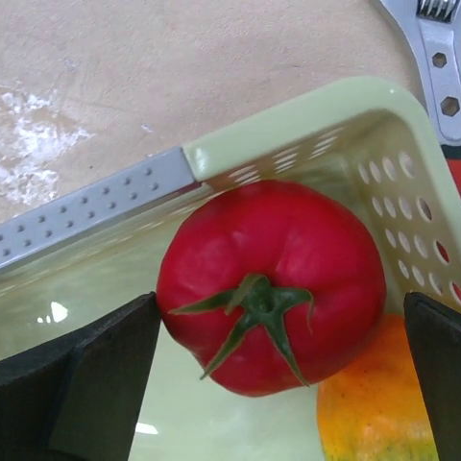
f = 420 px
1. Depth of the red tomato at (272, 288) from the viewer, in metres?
The red tomato at (272, 288) is at a depth of 0.128 metres.
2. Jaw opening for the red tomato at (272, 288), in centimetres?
The real width of the red tomato at (272, 288) is roughly 7.2 centimetres.
